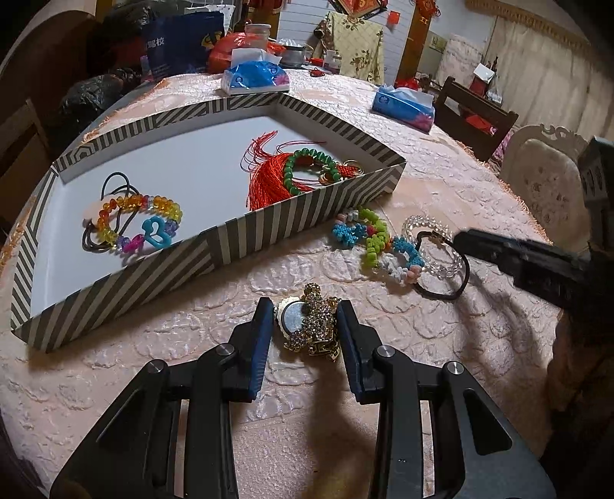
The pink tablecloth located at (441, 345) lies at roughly 12.4 cm from the camera.
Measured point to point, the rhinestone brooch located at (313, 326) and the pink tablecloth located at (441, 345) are 8.8 cm apart.
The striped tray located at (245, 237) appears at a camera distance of 13.0 cm.
